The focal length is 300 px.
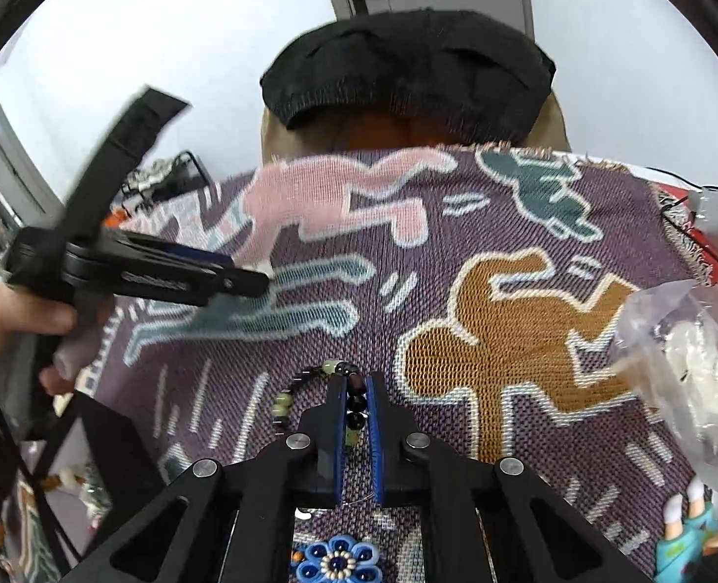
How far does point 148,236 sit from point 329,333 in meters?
0.16

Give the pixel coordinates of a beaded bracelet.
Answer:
(301,390)

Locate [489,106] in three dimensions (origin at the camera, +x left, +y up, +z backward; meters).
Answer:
(-0.184, 0.263, -0.342)

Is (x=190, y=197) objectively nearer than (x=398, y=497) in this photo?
No

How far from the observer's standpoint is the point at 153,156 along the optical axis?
1.47m

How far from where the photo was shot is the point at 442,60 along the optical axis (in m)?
0.34

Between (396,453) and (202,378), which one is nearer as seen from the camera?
(396,453)

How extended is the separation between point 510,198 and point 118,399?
0.38 meters

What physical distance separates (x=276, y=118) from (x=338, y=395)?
18.32 inches

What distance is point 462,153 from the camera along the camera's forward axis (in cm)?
24.8

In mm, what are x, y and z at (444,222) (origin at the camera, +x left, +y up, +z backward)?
(-67, 54, -226)

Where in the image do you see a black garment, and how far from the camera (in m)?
(409, 65), 0.367 m

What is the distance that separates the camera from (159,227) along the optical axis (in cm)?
33.0

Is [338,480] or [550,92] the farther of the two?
[550,92]

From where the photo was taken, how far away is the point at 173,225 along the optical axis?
12.75 inches

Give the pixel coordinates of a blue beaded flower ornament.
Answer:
(336, 570)

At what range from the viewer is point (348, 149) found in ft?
1.60

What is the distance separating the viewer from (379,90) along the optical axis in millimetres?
389

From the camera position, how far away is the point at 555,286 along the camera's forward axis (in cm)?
16.9

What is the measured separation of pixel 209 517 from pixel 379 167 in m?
0.27
